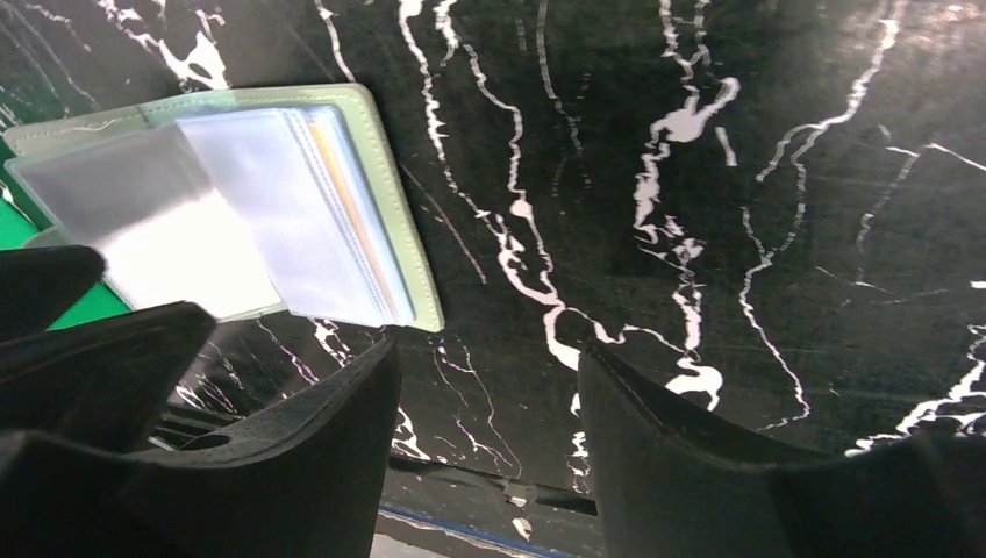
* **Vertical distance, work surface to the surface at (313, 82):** 0 in.
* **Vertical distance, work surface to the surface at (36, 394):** 4 in.
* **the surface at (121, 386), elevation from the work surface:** 4 in.
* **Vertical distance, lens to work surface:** 5 in.
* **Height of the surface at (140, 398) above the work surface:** 4 in.
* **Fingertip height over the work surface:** 2 in.
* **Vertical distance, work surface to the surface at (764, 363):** 0 in.
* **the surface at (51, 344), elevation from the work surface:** 4 in.
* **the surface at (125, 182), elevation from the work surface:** 1 in.
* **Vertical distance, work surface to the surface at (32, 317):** 3 in.
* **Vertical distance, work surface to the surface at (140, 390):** 4 in.
